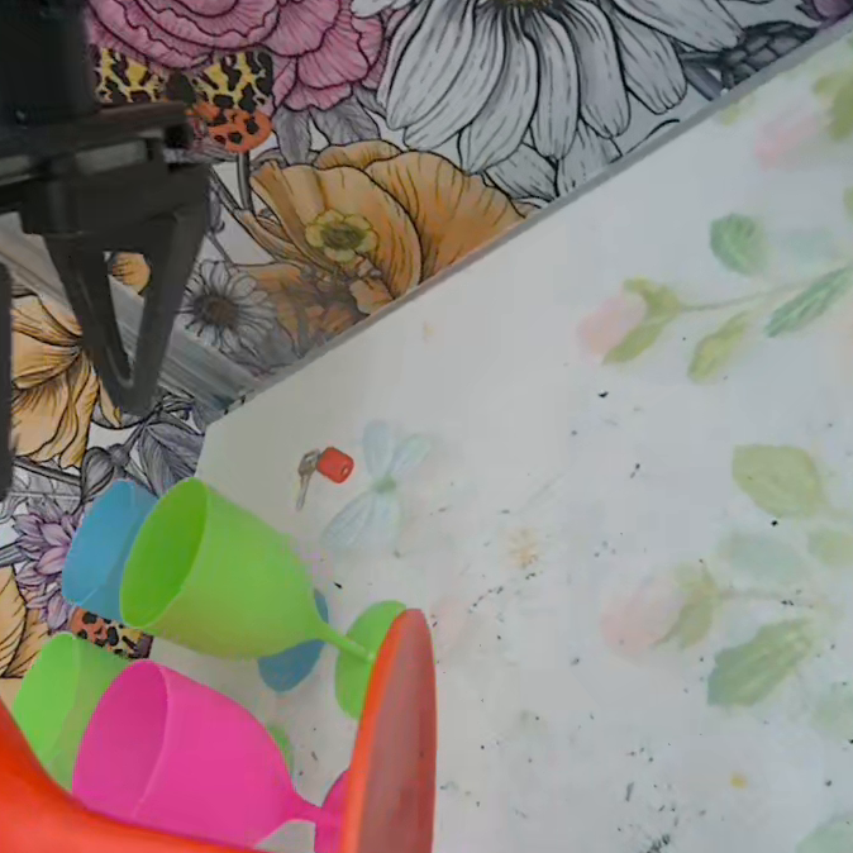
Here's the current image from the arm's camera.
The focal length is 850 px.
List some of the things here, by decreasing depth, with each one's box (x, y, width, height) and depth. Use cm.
blue plastic wine glass: [59, 478, 99, 145], 55.4 cm
green plastic wine glass: [121, 478, 254, 190], 43.5 cm

